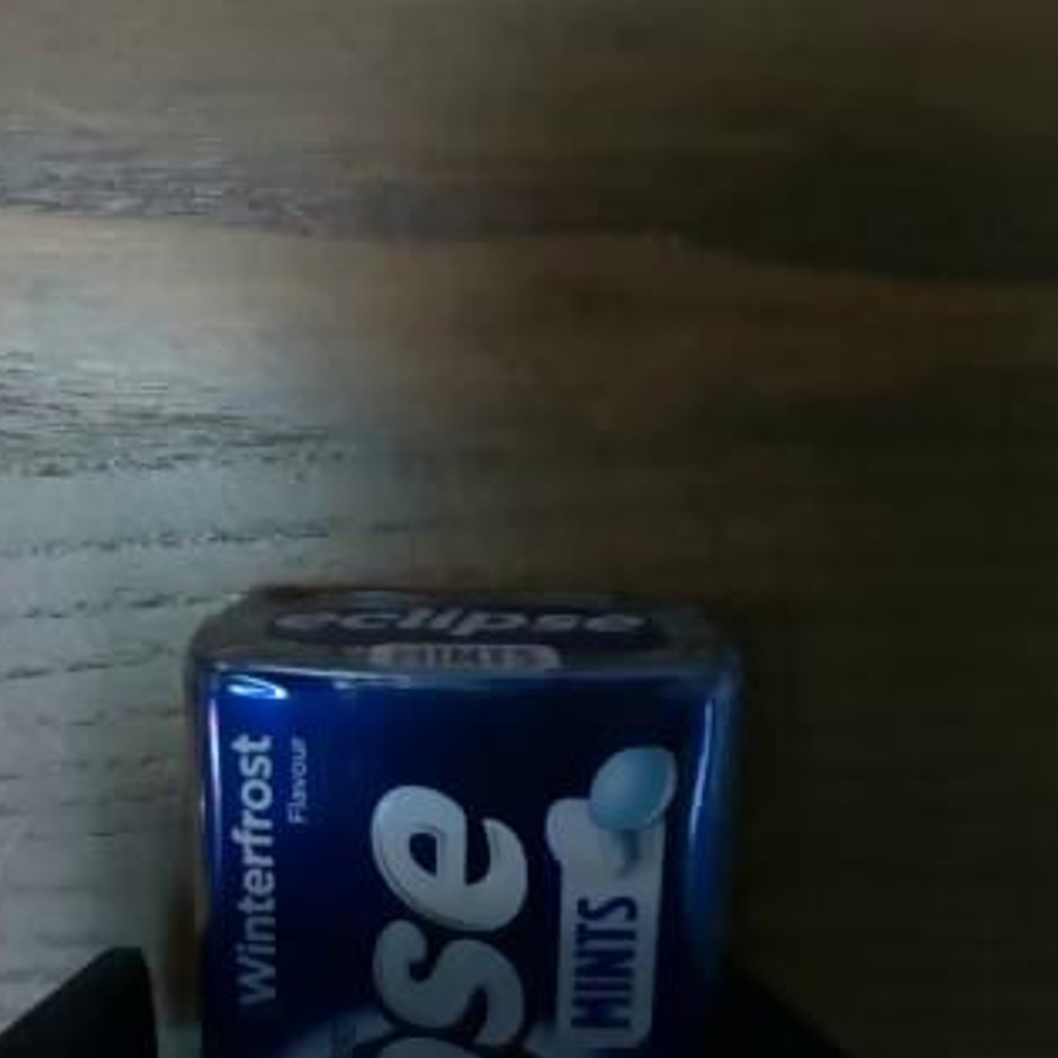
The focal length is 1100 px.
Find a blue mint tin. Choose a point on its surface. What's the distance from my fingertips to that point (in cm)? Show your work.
Where the fingertips would meet: pixel (433, 953), depth ≈ 9.9 cm
Blue mint tin: pixel (471, 878), depth ≈ 7.7 cm
Ahead = object depth − fingertip depth = 7.7 − 9.9 = -2.2 cm
Right of the fingertips ≈ 0.3 cm
Down from the fingertips ≈ -1.2 cm
Total distance = √(ahead² + right² + down²) = √((-2.2)² + 0.3² + (-1.2)²) = 2.5 cm
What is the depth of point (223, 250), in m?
0.091
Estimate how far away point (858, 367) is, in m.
0.093
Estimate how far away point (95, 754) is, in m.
0.100
